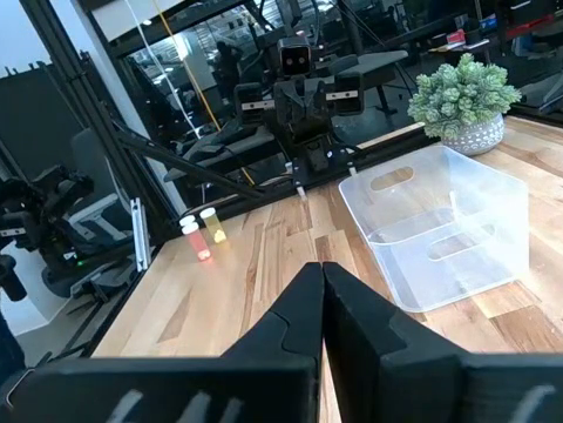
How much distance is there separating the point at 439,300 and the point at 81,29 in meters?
3.817

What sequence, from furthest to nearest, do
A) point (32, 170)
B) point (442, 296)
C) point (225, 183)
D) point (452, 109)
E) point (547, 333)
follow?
1. point (32, 170)
2. point (225, 183)
3. point (452, 109)
4. point (442, 296)
5. point (547, 333)

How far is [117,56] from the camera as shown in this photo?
353.5 cm

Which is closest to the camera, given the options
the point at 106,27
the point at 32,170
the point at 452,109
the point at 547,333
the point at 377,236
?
the point at 547,333

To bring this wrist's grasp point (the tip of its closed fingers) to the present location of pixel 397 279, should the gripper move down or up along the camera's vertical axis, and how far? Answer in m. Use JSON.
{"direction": "down", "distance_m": 0.039}

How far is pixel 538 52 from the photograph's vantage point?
2.934 metres

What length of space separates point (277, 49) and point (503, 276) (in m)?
0.465

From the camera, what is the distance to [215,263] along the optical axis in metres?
0.601

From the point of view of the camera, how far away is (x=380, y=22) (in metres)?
3.420

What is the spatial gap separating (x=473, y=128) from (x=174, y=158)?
1.714ft

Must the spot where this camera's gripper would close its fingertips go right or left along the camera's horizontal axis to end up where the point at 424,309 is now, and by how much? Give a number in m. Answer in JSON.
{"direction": "right", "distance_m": 0.114}

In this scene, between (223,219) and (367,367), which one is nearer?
(367,367)

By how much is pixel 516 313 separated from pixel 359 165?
0.472m

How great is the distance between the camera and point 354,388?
7.1 cm

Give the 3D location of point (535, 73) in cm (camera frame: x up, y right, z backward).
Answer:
(124.8, 230.1, -335.5)

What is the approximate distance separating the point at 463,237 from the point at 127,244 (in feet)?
2.339

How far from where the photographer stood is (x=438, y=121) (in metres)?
0.562

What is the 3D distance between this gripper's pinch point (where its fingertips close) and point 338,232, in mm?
434

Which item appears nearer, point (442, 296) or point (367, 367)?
point (367, 367)

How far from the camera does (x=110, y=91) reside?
11.016 feet

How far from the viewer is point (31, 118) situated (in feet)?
9.014

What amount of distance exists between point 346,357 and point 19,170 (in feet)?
10.322

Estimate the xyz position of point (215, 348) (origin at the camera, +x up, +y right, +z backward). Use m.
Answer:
(-0.146, -0.070, -0.405)

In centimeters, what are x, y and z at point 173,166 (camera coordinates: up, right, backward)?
(8.7, -20.9, -73.5)

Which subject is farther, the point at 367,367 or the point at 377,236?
the point at 377,236

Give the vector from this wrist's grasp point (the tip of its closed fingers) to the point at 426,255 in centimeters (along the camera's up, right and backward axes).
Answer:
(-1.8, 10.7, -20.3)

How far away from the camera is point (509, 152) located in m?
0.552
